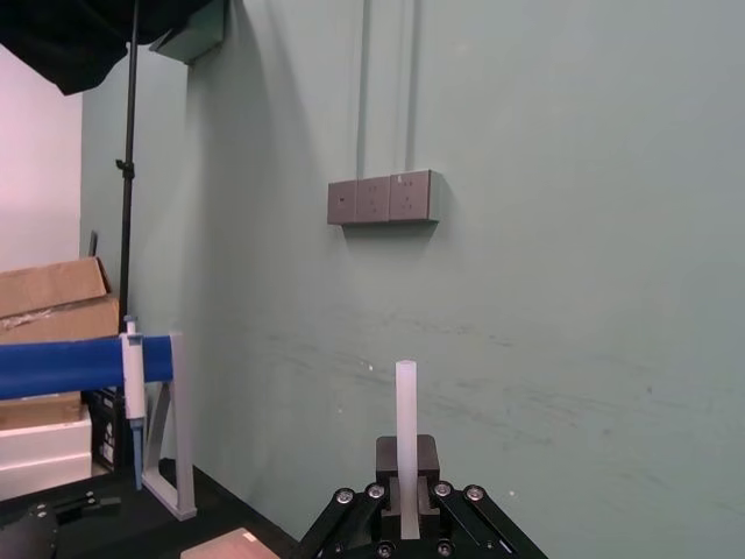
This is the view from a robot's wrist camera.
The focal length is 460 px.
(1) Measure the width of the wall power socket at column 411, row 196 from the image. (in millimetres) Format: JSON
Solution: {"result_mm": 85}
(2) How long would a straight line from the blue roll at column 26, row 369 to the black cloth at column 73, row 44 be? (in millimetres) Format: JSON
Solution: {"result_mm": 877}
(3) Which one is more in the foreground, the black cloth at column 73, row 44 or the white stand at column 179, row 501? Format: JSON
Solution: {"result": "white stand"}
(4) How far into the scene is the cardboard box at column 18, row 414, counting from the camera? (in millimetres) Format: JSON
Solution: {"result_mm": 1534}
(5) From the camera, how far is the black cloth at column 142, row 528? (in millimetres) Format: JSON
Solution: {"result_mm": 659}
